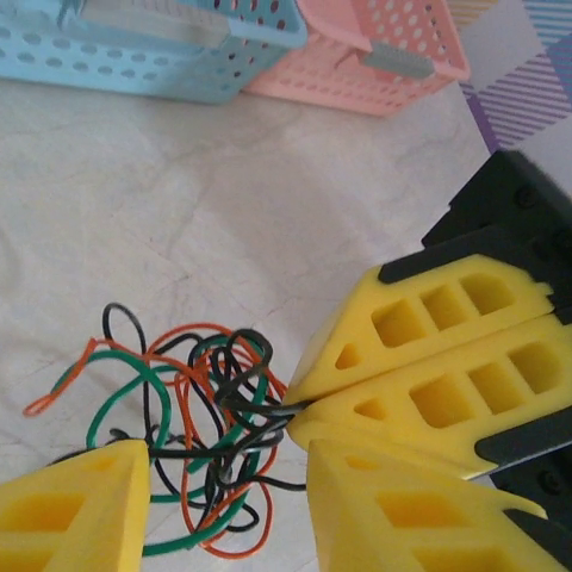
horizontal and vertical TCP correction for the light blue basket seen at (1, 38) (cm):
11 to the left, then 8 up
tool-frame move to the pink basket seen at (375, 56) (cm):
11 to the right, then 8 up, then 30 forward
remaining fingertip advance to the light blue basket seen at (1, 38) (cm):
19
